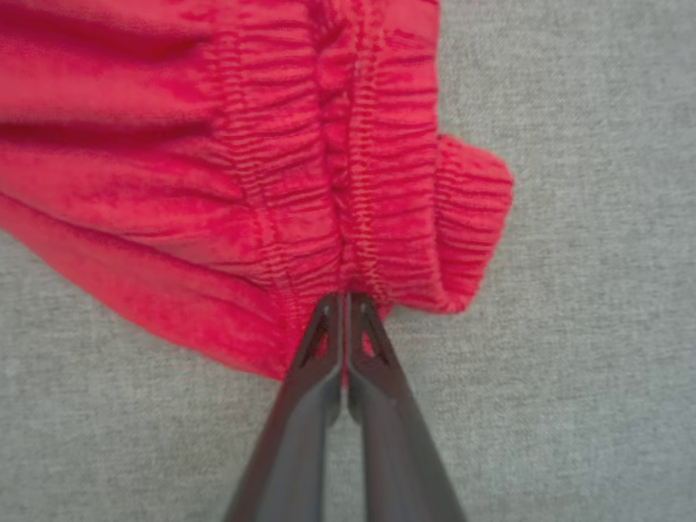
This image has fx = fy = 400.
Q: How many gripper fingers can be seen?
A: Two gripper fingers can be seen.
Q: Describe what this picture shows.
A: A dark gripper reaches up from the bottom edge to the gathered, stitched edge of a bunched-up red garment on a grey fabric surface.
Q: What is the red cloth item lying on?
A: It is lying on a grey woven surface.
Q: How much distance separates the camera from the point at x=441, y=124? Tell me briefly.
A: About 11.2 centimetres.
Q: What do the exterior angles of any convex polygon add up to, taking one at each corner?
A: They add up to 360 degrees.
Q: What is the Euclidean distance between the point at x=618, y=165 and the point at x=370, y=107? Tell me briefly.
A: Roughly 7.8 centimetres in a straight line.
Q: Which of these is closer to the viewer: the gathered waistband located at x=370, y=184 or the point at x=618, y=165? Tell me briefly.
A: Closer: the gathered waistband located at x=370, y=184
